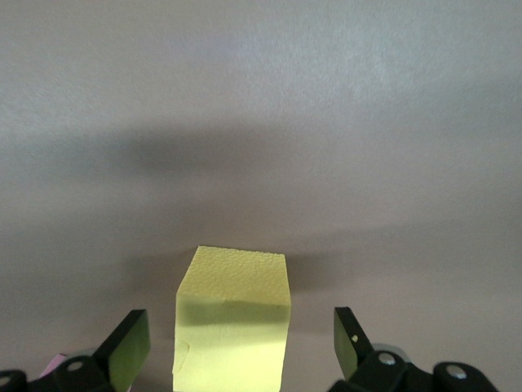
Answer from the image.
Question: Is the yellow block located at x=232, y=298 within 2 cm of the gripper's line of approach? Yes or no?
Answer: yes

